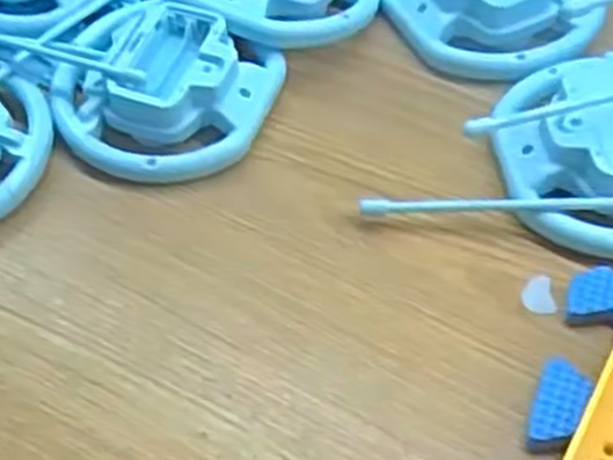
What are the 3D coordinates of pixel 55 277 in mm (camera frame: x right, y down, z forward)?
(-103, 19, 371)

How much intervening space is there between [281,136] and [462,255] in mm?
100

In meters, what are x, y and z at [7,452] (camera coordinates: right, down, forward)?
(-0.105, 0.078, 0.316)

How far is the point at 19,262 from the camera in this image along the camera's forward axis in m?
0.378

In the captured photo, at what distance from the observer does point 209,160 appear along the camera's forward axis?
400 millimetres

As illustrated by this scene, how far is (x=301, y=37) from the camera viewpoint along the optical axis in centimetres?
43.4

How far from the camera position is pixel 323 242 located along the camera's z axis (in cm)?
37.7

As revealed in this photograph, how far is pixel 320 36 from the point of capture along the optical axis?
0.439 metres

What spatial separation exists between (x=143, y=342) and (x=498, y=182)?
16.4 centimetres

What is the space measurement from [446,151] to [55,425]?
20.4cm

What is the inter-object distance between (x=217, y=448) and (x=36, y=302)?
99 mm

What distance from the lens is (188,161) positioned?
400 mm

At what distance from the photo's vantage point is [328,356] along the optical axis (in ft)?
1.126

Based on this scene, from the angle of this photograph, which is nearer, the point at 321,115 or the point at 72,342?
the point at 72,342

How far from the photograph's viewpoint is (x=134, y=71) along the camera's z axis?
0.395m

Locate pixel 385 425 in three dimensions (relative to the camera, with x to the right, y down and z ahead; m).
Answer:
(0.027, 0.069, 0.326)

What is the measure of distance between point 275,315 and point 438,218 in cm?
8.3

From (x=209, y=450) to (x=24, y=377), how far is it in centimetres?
7.7

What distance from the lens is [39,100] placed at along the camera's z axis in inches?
16.39
